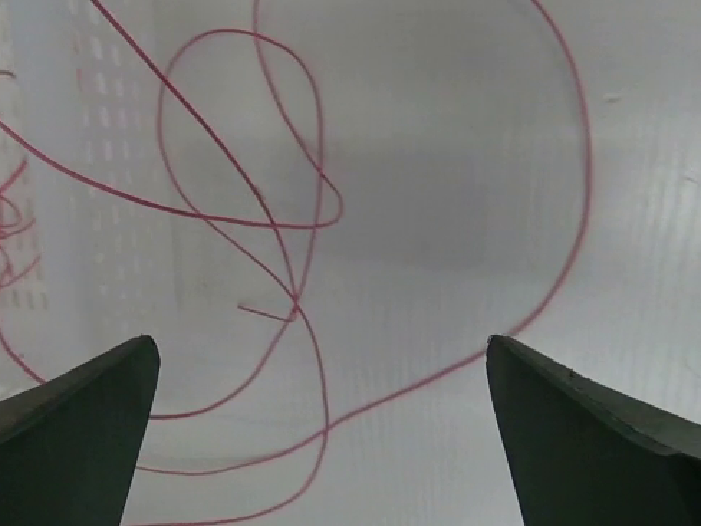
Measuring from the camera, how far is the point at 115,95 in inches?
9.58

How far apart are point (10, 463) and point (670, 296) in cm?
20.1

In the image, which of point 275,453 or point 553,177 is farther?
point 275,453

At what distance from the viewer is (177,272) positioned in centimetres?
25.7

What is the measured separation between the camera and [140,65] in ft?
0.779

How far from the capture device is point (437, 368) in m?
0.229

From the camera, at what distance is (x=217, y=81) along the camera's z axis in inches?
9.10

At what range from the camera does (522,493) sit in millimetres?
125

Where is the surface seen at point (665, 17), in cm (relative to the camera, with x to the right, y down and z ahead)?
(9.9, -7.7, 18.3)

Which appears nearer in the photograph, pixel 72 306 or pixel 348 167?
pixel 348 167

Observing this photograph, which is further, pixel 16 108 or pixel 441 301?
pixel 16 108

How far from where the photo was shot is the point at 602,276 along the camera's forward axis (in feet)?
0.668

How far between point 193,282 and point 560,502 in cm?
19.1

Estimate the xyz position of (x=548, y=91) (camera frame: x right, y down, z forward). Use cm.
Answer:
(6.7, -5.8, 19.7)

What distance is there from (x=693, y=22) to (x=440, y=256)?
0.358 feet

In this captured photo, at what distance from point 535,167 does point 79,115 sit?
0.196 m

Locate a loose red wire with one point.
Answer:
(295,312)

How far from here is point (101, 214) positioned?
258 mm
